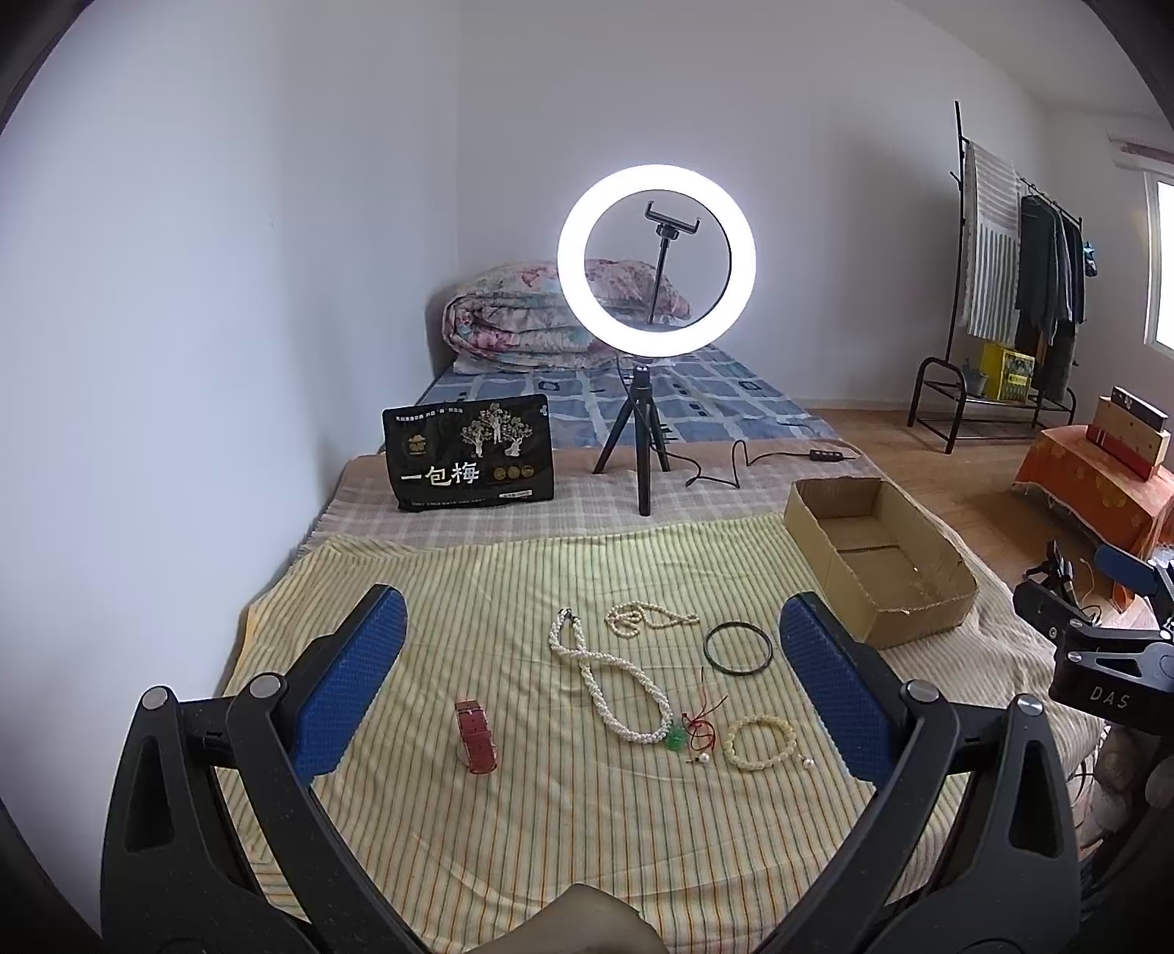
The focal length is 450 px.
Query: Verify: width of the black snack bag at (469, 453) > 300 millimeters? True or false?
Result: false
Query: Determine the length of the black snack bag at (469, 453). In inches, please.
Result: It comes to about 9.3 inches.
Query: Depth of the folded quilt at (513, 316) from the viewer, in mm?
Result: Somewhere near 1260 millimeters.
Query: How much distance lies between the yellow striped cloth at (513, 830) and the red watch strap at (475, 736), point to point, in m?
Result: 0.080 meters
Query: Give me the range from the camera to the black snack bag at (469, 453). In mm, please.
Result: Roughly 615 millimeters from the viewpoint.
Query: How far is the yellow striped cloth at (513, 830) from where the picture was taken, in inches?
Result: Close to 9.5 inches.
